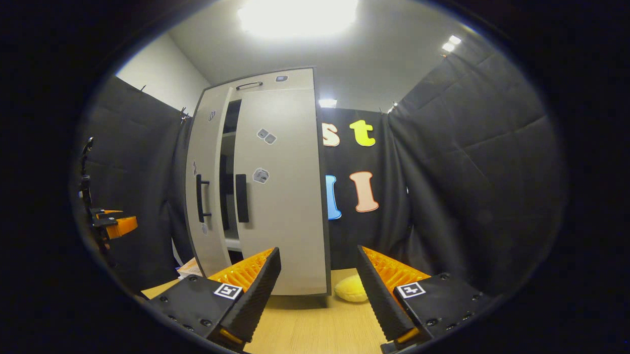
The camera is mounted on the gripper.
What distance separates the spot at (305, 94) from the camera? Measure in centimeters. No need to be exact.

48 centimeters

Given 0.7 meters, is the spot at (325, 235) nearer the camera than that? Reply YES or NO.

YES

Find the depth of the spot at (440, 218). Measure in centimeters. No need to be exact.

69 centimeters

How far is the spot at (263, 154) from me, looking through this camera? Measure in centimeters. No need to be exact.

43 centimeters

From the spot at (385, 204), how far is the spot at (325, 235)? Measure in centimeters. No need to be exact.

73 centimeters

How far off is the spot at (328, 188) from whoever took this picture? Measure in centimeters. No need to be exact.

95 centimeters

